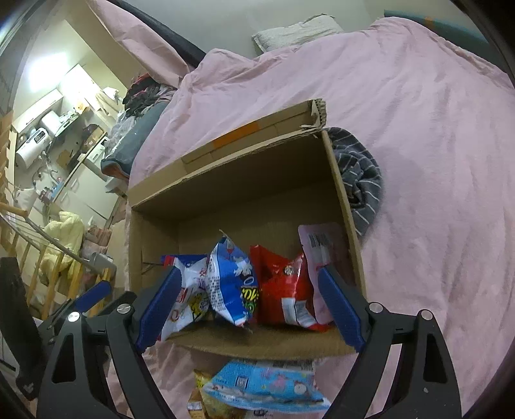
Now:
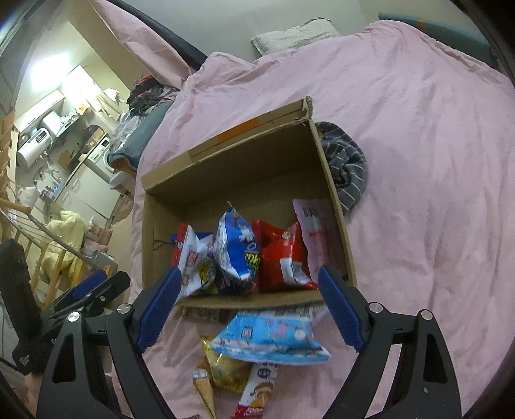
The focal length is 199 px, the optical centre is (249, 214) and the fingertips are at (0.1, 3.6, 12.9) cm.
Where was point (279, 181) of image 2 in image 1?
[282, 199]
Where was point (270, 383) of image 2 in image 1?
out of view
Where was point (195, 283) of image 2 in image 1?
[186, 317]
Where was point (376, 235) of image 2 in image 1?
[390, 266]
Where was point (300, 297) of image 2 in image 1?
[303, 348]
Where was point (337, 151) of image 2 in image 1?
[350, 165]
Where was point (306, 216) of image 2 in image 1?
[313, 246]
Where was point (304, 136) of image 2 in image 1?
[315, 149]
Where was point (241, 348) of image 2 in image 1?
[236, 396]
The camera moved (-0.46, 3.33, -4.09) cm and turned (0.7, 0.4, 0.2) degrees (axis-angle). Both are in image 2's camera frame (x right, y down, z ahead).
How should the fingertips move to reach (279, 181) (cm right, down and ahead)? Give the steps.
In image 1: (282, 199)
Lens distortion: small
With the camera's turn undone = (282, 199) rotated by (-0.7, -0.4, -0.2) degrees = (280, 201)
Disparity in y = 201 - 181 = 20 px
Pixels from centre = 201 - 214 = -13 px
Depth = (focal length · move down - pixels from centre · move ahead) / disparity = (199 · 3.33 - (-13) · (-4.09)) / 20 = (662.67 - 53.17) / 20 = 609.5 / 20 = 30.5 cm
Right of the camera = (x - centre x) · depth / focal length = (279 - 249) · 30.5 / 199 = 4.6 cm
Down from the camera = (y - centre y) · depth / focal length = (181 - 214) · 30.5 / 199 = -5.1 cm
From the fingertips = (right, down, depth) - fingertips = (4.6, -5.1, 30.5) - (0.1, 3.6, 12.9) = (4.5, -8.7, 17.6) cm
Would the fingertips close on that exact spot? no
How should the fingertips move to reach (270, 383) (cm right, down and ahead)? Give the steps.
In image 1: out of view, so can't triangulate
Depth ≈ 16.6 cm
Right of the camera ≈ 2.4 cm
Down from the camera ≈ 19.5 cm
From the fingertips = (right, down, depth) - fingertips = (2.4, 19.5, 16.6) - (0.1, 3.6, 12.9) = (2.3, 15.9, 3.7) cm
Would the fingertips close on that exact spot? no
